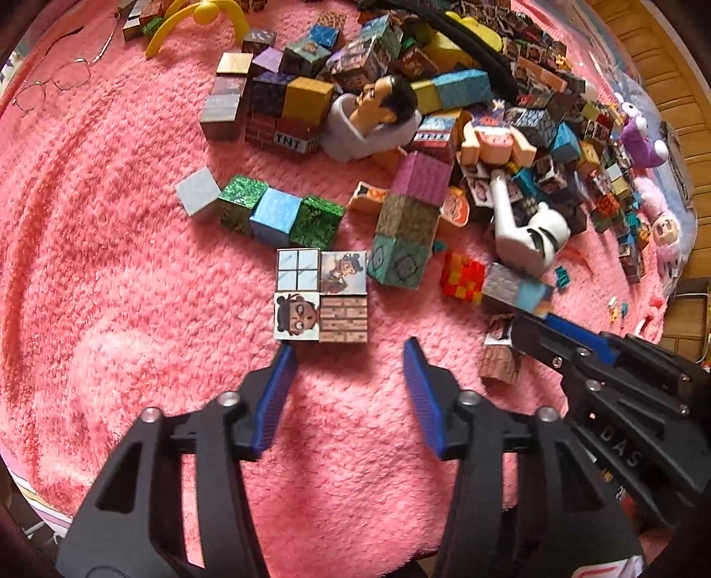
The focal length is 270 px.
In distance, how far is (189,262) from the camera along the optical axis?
127mm

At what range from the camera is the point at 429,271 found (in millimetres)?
150

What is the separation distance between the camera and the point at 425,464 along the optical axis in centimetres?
12.1

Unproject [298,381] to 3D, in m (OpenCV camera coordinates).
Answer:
(-0.025, 0.047, 0.124)

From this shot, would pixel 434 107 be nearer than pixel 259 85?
No

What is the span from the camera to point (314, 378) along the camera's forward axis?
12.5 cm

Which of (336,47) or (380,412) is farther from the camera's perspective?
(336,47)

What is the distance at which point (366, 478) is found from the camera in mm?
115

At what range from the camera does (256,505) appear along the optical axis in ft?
0.349

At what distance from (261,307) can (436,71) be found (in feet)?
0.620

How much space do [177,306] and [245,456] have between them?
0.094m

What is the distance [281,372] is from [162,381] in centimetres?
7.5

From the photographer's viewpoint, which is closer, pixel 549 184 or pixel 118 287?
pixel 118 287

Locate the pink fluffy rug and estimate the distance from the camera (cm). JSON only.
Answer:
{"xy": [132, 266], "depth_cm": 12.0}

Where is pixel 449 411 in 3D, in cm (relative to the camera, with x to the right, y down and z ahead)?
(3.0, 3.9, 7.3)

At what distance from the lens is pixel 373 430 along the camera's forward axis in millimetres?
120

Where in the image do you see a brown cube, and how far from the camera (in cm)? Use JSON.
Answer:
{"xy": [501, 365], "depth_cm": 13.4}

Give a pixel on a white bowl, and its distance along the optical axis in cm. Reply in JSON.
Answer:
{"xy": [354, 143], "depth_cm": 13.0}

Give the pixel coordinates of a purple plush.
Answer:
(640, 138)

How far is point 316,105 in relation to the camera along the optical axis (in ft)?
0.381

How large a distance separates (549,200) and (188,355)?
269 millimetres
